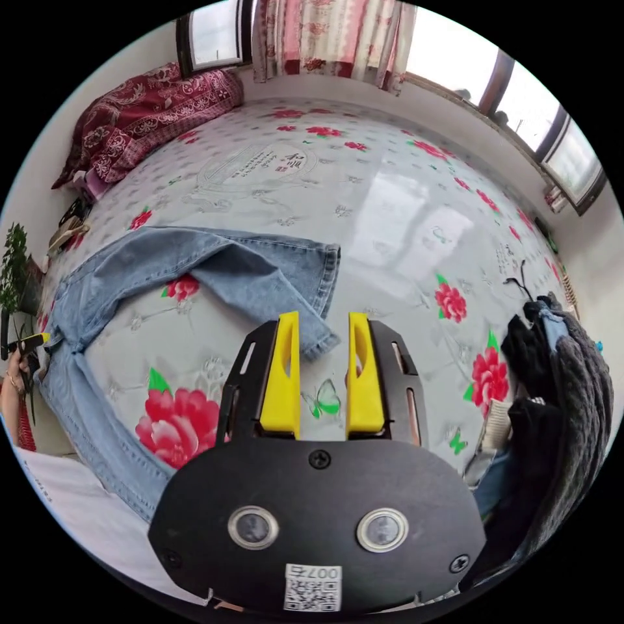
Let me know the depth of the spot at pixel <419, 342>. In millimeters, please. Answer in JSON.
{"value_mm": 291}
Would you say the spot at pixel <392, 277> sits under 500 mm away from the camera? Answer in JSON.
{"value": true}
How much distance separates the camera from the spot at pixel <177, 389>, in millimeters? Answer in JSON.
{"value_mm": 240}
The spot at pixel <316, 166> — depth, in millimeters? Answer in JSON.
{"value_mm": 428}
